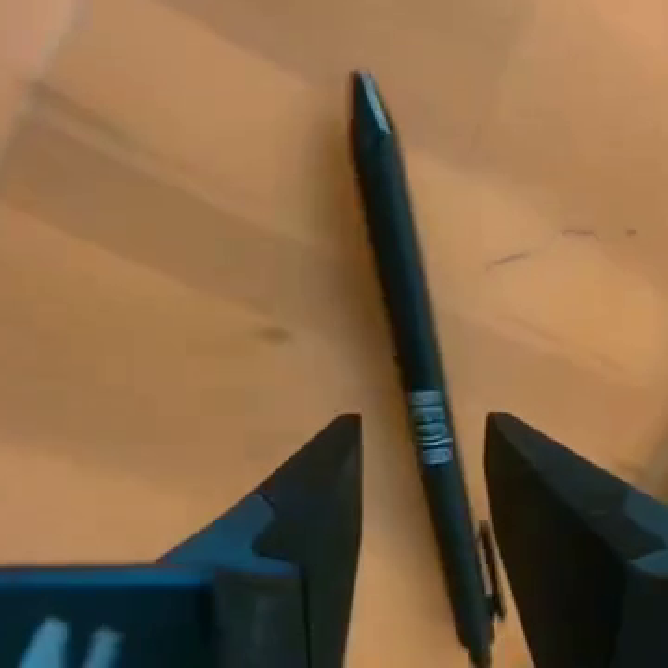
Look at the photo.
Determine whether the black pen seen at (399, 262) is within 77 millimetres of the end-effector fingertips. Answer: Yes
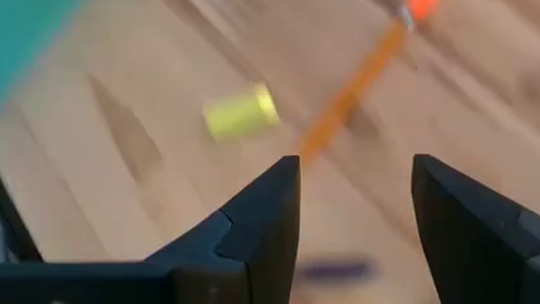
Determine whether the yellow eraser is within 300 millimetres of the end-effector fingertips. Answer: Yes
